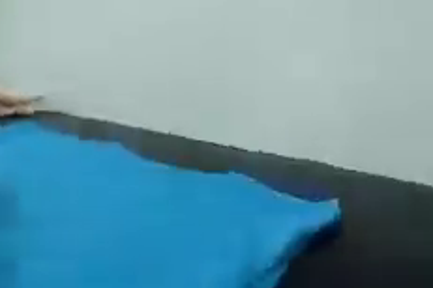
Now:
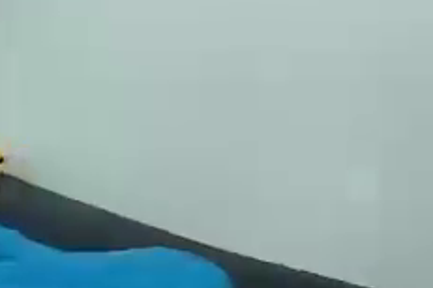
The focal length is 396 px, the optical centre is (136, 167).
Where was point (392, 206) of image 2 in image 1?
[380, 95]
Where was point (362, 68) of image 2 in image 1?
out of view
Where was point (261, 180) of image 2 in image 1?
[259, 83]
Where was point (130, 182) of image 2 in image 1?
[150, 100]
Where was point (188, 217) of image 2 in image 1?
[202, 124]
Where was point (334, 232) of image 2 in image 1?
[329, 123]
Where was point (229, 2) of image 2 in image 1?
out of view
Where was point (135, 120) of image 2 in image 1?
[147, 46]
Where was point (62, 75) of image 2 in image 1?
[80, 19]
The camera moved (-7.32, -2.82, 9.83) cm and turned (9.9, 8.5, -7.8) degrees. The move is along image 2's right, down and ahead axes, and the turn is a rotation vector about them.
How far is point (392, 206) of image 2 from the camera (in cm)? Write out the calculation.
In image 1: (380, 95)
Lens distortion: too large to triangulate
Depth ≈ 50.5 cm
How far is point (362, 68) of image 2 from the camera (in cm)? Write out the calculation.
In image 1: out of view, so can't triangulate
Depth ≈ 53.6 cm
